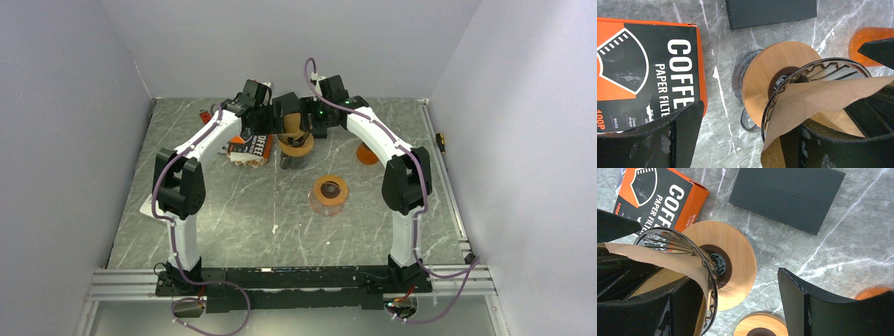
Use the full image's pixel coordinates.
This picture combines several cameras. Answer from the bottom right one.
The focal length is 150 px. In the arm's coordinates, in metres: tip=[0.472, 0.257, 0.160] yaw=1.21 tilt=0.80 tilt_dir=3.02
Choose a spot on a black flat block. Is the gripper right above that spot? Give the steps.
Black flat block: pixel (788, 197)
Spot straight below the gripper: (751, 263)
Error right in the image ≈ 0.042 m
Error up in the image ≈ 0.096 m
Image right, in the arm's axes = (cos(yaw), sin(yaw)) = (cos(1.21), sin(1.21)) = (0.353, 0.936)
Image up, in the arm's axes = (-sin(yaw), cos(yaw)) = (-0.936, 0.353)
Move = error right · image right + error up · image up = 0.042 · (0.353, 0.936) + 0.096 · (-0.936, 0.353) = (-0.075, 0.073) m
Target = tip + move = (0.472, 0.257) + (-0.075, 0.073) = (0.397, 0.330) m
Distance to move = √((-0.075)² + 0.073²) = 0.105 m
Lined up (within 0.02 m)? 0.105 ≥ 0.02, so no
